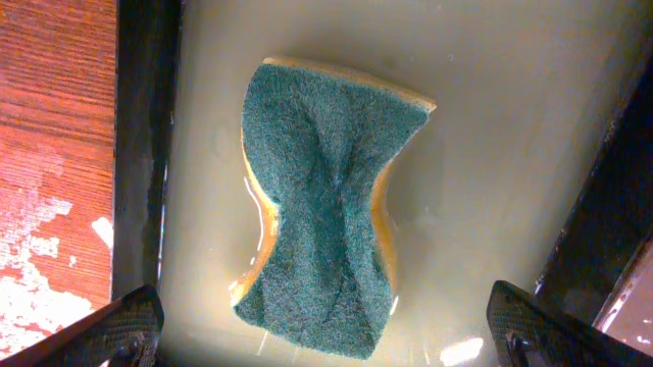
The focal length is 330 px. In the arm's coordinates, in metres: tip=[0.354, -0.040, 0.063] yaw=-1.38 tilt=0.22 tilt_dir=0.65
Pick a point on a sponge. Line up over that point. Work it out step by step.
Sponge: at (321, 205)
Spot straight below the gripper: (337, 244)
Gap right in the image ~ -0.006 m
Gap up in the image ~ 0.015 m
Image right, in the arm's axes = (cos(yaw), sin(yaw)) = (cos(-1.38), sin(-1.38)) = (0.190, -0.982)
Image up, in the arm's axes = (-sin(yaw), cos(yaw)) = (0.982, 0.190)
Move = gap right * image right + gap up * image up = -0.006 * (0.190, -0.982) + 0.015 * (0.982, 0.190) = (0.014, 0.009) m
Target = tip + move = (0.354, -0.040) + (0.014, 0.009) = (0.368, -0.031) m
Distance to move = sqrt(0.014**2 + 0.009**2) = 0.017 m
Lined up already (within 0.02 m)? 0.017 < 0.02, so yes
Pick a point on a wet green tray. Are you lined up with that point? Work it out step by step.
Wet green tray: at (491, 153)
Spot straight below the gripper: (337, 244)
Gap right in the image ~ 0.065 m
Gap up in the image ~ 0.033 m
Image right, in the arm's axes = (cos(yaw), sin(yaw)) = (cos(-1.38), sin(-1.38)) = (0.190, -0.982)
Image up, in the arm's axes = (-sin(yaw), cos(yaw)) = (0.982, 0.190)
Move = gap right * image right + gap up * image up = 0.065 * (0.190, -0.982) + 0.033 * (0.982, 0.190) = (0.045, -0.058) m
Target = tip + move = (0.354, -0.040) + (0.045, -0.058) = (0.399, -0.098) m
Distance to move = sqrt(0.045**2 + (-0.058)**2) = 0.073 m
Lined up (within 0.02 m)? 0.073 >= 0.02, so no
